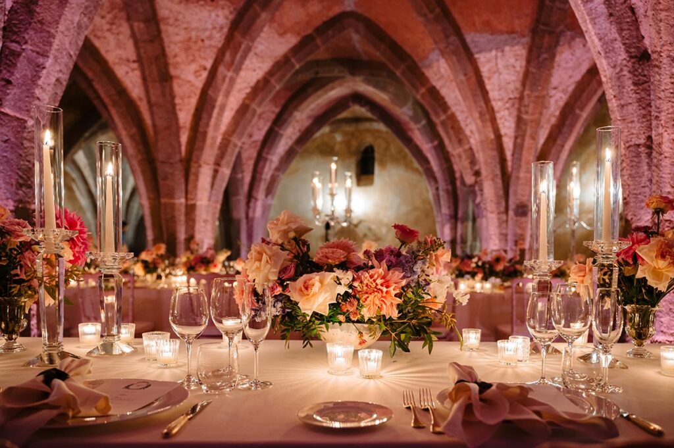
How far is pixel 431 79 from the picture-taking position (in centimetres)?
810

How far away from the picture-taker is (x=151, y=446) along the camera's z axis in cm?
114

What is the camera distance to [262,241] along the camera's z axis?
1.93m

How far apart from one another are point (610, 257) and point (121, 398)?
5.20ft

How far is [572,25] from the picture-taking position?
6.61m

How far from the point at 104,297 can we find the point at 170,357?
14.0 inches

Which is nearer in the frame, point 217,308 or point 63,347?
point 217,308

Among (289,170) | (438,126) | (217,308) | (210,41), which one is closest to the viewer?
(217,308)

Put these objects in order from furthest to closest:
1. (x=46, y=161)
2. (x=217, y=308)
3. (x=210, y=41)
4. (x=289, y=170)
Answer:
(x=289, y=170) > (x=210, y=41) > (x=46, y=161) > (x=217, y=308)

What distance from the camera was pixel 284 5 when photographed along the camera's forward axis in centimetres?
733

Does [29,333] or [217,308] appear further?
[29,333]

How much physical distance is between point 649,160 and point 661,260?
154cm

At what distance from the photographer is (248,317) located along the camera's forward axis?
153 centimetres

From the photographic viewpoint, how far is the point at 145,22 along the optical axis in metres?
6.34

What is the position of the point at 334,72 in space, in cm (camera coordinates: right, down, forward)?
(-5, -273, 1025)

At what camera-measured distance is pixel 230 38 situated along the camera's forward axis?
6.74m

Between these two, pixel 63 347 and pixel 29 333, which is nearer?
pixel 63 347

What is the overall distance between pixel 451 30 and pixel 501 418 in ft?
21.0

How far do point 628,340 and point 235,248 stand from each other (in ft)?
31.0

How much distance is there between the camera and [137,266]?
18.0ft

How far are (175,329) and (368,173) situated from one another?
14112 millimetres

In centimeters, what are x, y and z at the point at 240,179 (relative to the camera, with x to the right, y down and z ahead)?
(-196, -90, 1156)

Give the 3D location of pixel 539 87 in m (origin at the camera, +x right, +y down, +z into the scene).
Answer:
(2.44, -1.64, 6.86)
